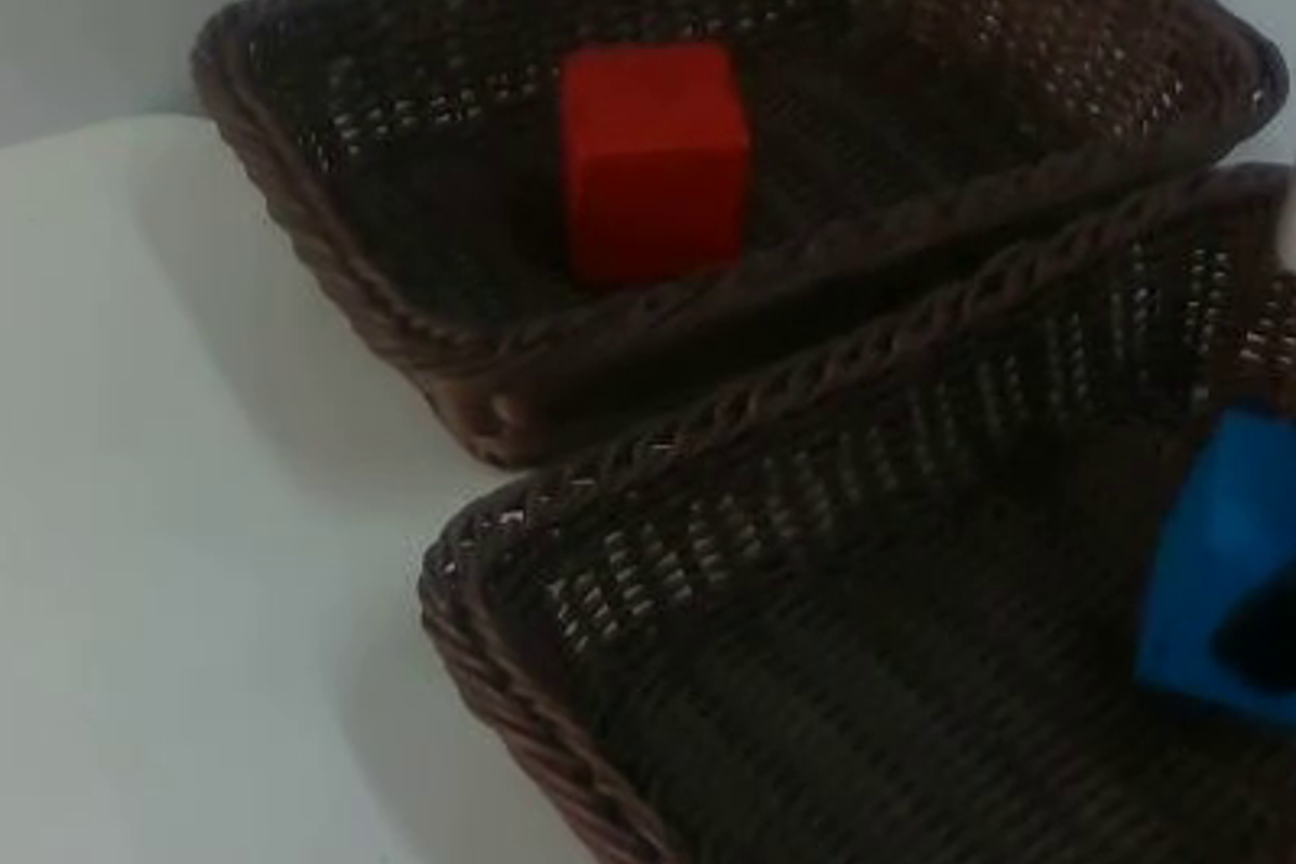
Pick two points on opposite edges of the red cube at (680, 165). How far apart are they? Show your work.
Actual size ~ 5.1 cm
Endpoints: (566, 165), (745, 165)
Apparent size = 745 - 566 = 179 px
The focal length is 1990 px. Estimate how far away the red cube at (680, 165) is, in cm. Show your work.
Distance from the camera = focal length * actual size / apparent size = 1990 * 5.1 / 179 = 56.7 cm
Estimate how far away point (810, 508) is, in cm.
52.7
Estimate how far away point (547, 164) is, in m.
0.652
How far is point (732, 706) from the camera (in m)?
0.504
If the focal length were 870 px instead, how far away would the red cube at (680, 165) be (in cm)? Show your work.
Distance from the camera = focal length * actual size / apparent size = 870 * 5.1 / 179 = 24.8 cm
